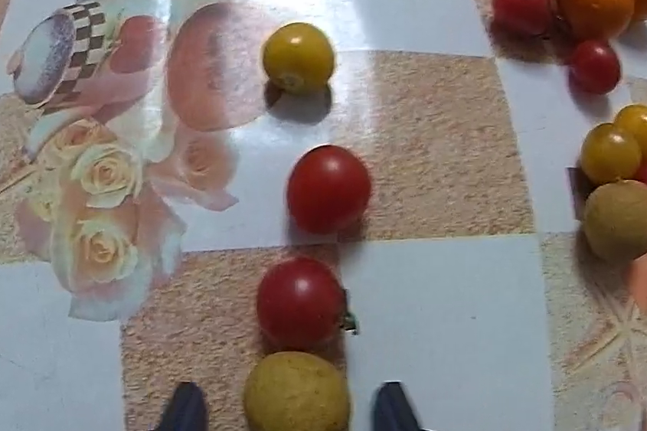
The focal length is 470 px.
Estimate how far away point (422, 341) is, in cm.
12.9
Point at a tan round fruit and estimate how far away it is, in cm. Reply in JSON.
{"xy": [297, 400], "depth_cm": 10.5}
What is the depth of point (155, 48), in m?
0.146
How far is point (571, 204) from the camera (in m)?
0.136
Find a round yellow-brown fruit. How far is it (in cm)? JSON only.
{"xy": [620, 221], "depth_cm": 11.3}
